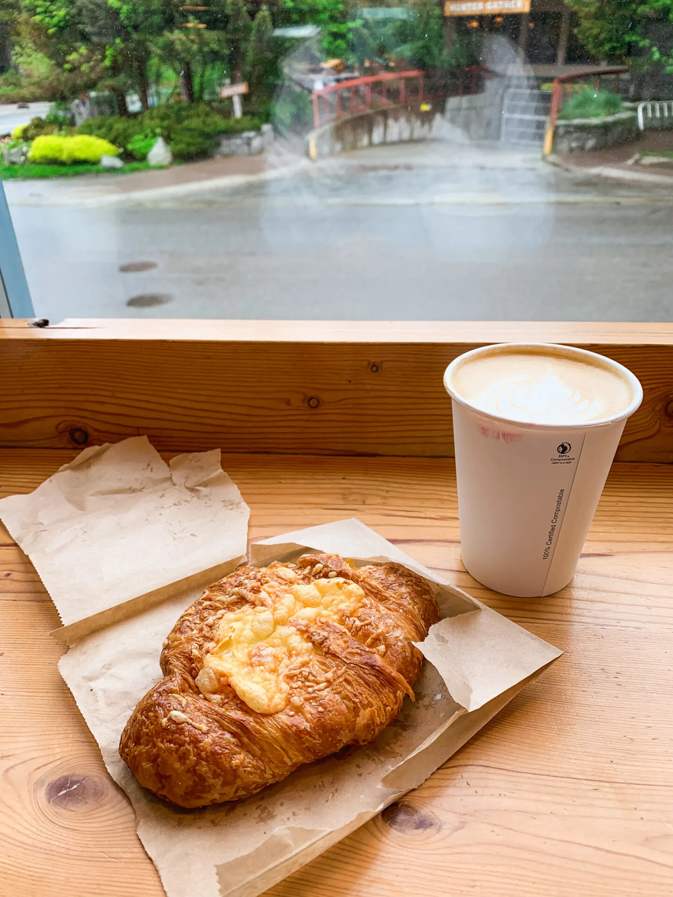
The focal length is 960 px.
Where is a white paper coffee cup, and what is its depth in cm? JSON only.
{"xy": [530, 484], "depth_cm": 43.5}
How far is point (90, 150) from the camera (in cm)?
58.8
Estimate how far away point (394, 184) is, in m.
0.59
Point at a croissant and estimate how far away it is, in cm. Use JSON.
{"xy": [278, 675], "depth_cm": 40.7}
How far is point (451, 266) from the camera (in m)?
0.62
